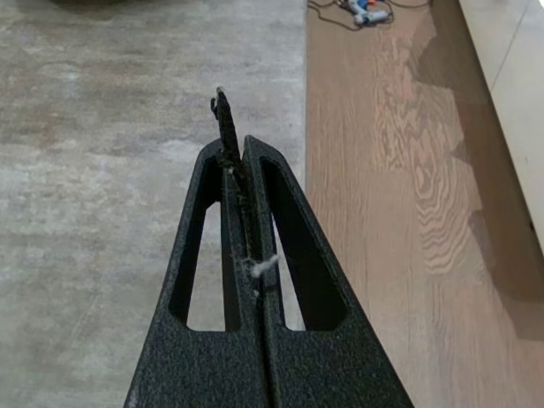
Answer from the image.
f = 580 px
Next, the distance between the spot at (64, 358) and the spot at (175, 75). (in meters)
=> 0.910
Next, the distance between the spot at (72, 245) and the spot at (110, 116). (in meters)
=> 0.444
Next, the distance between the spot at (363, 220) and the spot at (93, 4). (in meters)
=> 1.223
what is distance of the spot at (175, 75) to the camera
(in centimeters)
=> 167.8
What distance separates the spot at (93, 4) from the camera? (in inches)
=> 74.9
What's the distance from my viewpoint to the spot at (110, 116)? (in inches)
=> 61.0
